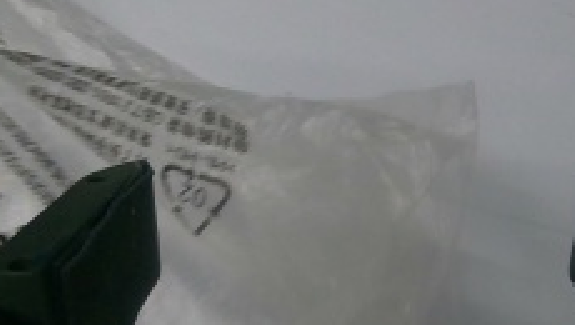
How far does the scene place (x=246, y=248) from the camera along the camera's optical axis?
0.135 meters

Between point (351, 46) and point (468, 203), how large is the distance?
66mm

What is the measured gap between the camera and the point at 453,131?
0.488 ft

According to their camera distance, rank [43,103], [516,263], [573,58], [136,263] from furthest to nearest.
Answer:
1. [43,103]
2. [573,58]
3. [516,263]
4. [136,263]

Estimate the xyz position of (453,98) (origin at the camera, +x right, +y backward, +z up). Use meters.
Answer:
(0.049, -0.156, 0.019)

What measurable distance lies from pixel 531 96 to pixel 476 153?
0.027 m

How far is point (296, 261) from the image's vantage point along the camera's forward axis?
13.1 centimetres

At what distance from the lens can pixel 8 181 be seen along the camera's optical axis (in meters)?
0.167

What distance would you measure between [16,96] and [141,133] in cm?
5.2

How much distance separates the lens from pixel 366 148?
0.476 ft

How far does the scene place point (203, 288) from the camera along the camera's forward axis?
0.132 metres

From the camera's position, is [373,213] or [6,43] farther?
[6,43]

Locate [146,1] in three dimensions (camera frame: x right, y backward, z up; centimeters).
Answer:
(-5.2, -20.5, 5.9)

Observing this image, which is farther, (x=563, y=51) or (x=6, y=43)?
(x=6, y=43)

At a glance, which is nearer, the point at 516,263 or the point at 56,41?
the point at 516,263

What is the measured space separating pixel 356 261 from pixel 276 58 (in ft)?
0.248

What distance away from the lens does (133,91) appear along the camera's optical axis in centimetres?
17.9

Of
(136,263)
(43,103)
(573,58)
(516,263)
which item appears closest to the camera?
(136,263)

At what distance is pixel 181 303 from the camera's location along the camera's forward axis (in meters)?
0.131

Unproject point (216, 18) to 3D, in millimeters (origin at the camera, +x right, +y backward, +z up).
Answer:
(-24, -193, 50)

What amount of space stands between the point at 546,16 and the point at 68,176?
15.5cm

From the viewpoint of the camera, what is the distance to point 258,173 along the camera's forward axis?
0.146 metres
